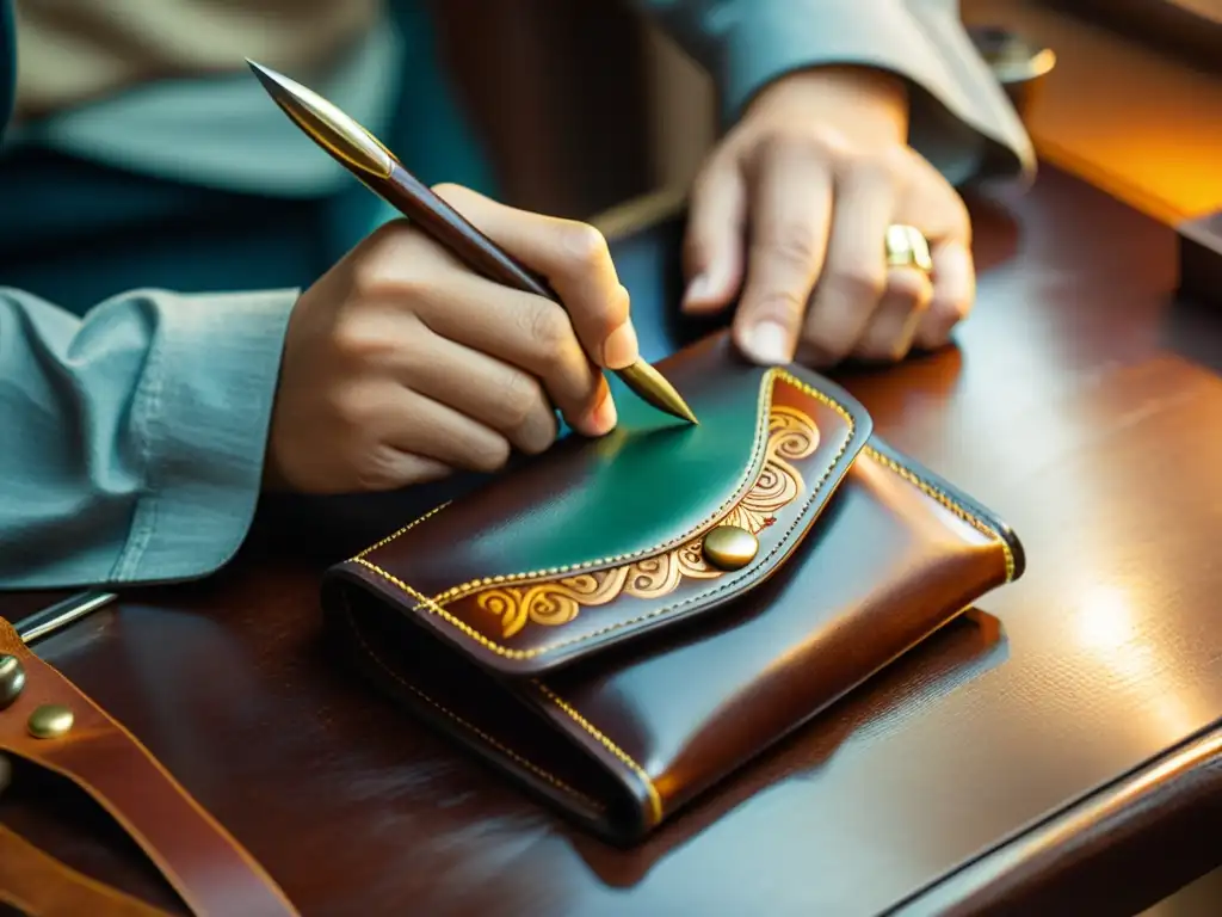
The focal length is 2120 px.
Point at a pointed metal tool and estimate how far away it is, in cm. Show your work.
Position in the image: (433, 213)
Opposite edges: (250, 62), (697, 422)
Size in pixels = sqrt((697 - 250)^2 + (422 - 62)^2) = 574 px
Real size ≈ 15.9 cm
Depth = focal length * real size / size in pixels = 2120 * 15.9 / 574 = 58.7 cm
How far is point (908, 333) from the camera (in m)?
0.70
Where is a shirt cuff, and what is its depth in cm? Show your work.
Position in the image: (204, 429)
Opposite edges: (170, 578), (236, 295)
Size in pixels = sqrt((236 - 170)^2 + (578 - 295)^2) = 291 px
Real size ≈ 8.7 cm
Depth = focal length * real size / size in pixels = 2120 * 8.7 / 291 = 63.4 cm
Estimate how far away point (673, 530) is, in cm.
57.0
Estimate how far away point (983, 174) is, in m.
0.80
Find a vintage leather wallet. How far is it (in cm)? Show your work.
Position in the image: (665, 611)
Opposite edges: (371, 675), (977, 504)
Size in pixels = sqrt((977 - 371)^2 + (675 - 504)^2) = 630 px
Real size ≈ 16.8 cm
Depth = focal length * real size / size in pixels = 2120 * 16.8 / 630 = 56.5 cm
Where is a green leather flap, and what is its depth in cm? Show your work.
Position in the image: (625, 518)
Opposite edges: (409, 614), (861, 408)
Size in pixels = sqrt((861 - 409)^2 + (614 - 408)^2) = 497 px
Real size ≈ 13.5 cm
Depth = focal length * real size / size in pixels = 2120 * 13.5 / 497 = 57.6 cm
